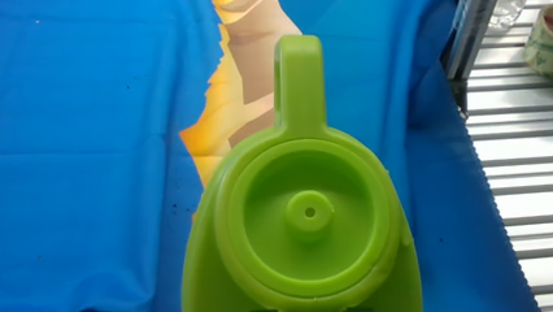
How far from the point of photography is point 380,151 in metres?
0.651

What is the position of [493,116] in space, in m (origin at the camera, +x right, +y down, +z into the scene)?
(0.270, -0.049, 0.710)

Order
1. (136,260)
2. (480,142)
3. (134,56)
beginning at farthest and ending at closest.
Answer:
(134,56) > (480,142) > (136,260)

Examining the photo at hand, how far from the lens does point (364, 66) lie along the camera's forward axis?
75.2 cm

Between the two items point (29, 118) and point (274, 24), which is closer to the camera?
point (29, 118)

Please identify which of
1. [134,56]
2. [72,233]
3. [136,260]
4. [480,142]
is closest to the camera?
[136,260]

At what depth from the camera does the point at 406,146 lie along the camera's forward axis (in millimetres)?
673

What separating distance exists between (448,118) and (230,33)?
1.019 ft

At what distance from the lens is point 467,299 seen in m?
0.555

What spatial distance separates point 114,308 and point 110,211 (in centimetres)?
13.4

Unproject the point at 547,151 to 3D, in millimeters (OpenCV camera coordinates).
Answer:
(321, -5, 676)

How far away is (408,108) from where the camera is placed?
27.36 inches

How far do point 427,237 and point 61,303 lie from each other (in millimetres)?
356

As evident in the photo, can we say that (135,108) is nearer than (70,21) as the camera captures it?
Yes

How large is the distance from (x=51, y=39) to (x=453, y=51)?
0.506m

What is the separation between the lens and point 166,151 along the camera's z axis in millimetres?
658

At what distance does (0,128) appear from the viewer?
688 mm

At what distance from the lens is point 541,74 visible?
29.68 inches

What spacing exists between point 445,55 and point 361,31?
0.148m

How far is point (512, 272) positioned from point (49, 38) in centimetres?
62.4

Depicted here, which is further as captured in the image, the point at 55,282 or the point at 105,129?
the point at 105,129

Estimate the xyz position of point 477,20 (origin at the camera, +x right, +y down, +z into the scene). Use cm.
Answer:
(21.5, -14.6, 61.6)

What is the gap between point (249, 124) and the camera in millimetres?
691
